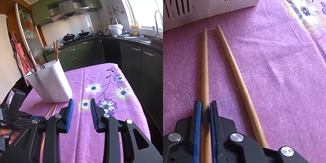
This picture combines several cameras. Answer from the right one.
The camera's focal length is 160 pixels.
The spot at 249,146 is at a depth of 76 millimetres.
The spot at 276,106 and the spot at 322,2 are 178 millimetres apart.
The vector from the spot at 251,101 to the spot at 238,100 has a length of 10 millimetres.
From where the picture was taken, the spot at 238,100 is about 138 millimetres away.
The distance from the spot at 197,74 to the spot at 249,146 is 83 millimetres.
When the spot at 276,106 and the spot at 322,2 are compared by distance to the camera, the closer is the spot at 276,106.
The distance from the camera to the spot at 197,74 comes out to 135 millimetres.
In camera coordinates, the spot at 182,21 has a depth of 136 millimetres.
